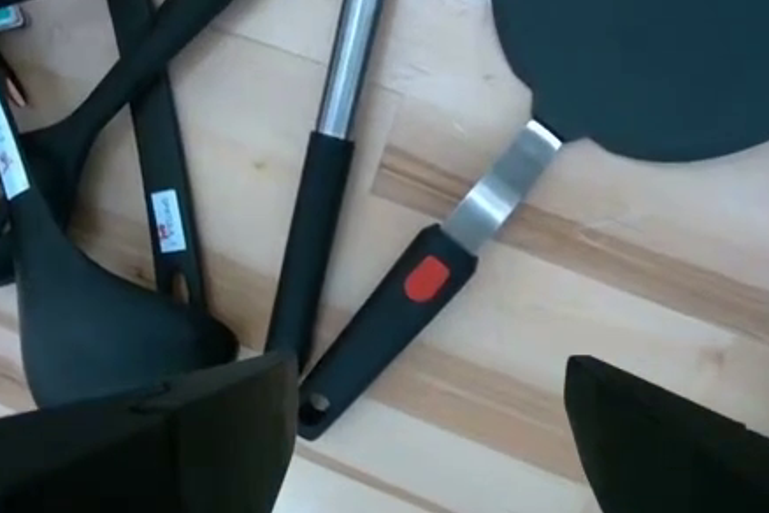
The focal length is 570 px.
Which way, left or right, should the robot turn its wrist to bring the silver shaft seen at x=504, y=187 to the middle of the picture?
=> Right
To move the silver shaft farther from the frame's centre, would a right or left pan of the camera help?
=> Left
